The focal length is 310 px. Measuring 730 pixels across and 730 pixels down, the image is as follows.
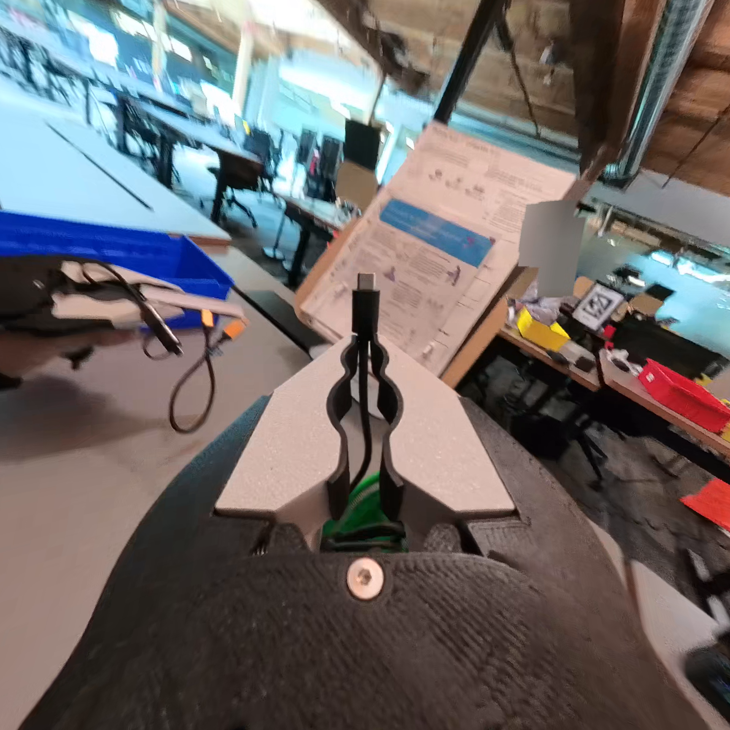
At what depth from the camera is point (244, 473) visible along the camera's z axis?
7.1 cm

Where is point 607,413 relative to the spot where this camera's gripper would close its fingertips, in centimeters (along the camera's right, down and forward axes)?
(139.3, 29.3, 161.0)

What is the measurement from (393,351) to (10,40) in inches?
262.16

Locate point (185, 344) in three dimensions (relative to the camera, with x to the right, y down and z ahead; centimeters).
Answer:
(-31.2, -3.5, 53.1)

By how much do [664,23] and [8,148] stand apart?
12.320 ft

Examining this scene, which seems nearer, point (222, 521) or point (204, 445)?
point (222, 521)

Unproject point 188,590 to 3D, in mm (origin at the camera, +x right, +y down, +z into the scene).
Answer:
(-28, 36, 48)

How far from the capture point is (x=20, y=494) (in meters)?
0.281

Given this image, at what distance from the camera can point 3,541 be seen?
252 mm

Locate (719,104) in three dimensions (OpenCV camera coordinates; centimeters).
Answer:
(392.7, -288.5, 339.6)

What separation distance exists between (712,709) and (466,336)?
560mm

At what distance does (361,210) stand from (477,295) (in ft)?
5.898

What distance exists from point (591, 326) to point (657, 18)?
2.587 m

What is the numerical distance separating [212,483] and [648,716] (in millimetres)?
78

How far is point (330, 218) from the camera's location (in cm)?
218.9

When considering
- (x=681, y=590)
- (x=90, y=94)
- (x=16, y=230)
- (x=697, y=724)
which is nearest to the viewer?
(x=697, y=724)

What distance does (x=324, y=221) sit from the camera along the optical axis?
2.032 metres

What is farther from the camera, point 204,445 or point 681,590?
point 681,590

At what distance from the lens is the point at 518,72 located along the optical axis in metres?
4.235

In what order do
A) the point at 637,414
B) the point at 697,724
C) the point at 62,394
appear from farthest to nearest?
the point at 637,414 > the point at 62,394 > the point at 697,724

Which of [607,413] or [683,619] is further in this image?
[607,413]

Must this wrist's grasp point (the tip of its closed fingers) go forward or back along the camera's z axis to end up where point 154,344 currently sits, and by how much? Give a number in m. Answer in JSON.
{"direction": "forward", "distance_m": 0.339}

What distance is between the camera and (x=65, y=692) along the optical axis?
1.63 inches

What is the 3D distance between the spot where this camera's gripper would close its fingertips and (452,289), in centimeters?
39.6

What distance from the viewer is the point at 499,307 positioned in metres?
0.481

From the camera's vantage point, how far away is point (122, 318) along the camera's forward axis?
11.94 inches

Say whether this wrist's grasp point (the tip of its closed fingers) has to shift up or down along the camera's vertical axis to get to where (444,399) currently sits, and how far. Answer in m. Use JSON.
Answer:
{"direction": "down", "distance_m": 0.025}
